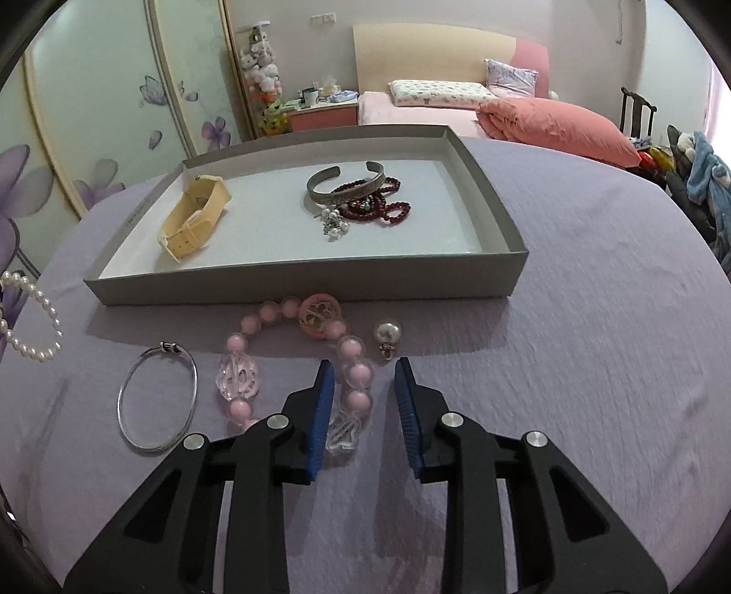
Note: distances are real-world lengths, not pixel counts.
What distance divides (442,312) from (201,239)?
0.186 metres

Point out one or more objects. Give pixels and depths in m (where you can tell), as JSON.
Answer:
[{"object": "pink bead bracelet", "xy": [352, 352]}, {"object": "tabletop", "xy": [594, 320], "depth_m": 0.133}]

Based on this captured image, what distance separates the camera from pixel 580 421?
0.099 metres

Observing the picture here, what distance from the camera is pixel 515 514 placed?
0.155 ft

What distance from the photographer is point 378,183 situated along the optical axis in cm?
21.2

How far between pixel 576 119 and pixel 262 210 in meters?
1.243

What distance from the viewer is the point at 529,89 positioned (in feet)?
4.416

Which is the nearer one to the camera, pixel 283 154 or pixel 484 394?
pixel 484 394

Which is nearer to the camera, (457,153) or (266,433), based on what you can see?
(266,433)

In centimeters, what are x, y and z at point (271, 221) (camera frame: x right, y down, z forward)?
(-7.5, -6.0, 21.2)

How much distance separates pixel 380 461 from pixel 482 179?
189mm

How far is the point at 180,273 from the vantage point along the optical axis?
0.447 feet

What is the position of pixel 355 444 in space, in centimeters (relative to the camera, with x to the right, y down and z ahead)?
(-0.4, 6.3, 10.8)

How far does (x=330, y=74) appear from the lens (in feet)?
5.068

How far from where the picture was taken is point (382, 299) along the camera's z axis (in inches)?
6.04

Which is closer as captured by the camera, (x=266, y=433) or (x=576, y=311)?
(x=266, y=433)

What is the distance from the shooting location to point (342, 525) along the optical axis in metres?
0.086

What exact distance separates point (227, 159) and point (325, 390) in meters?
0.303
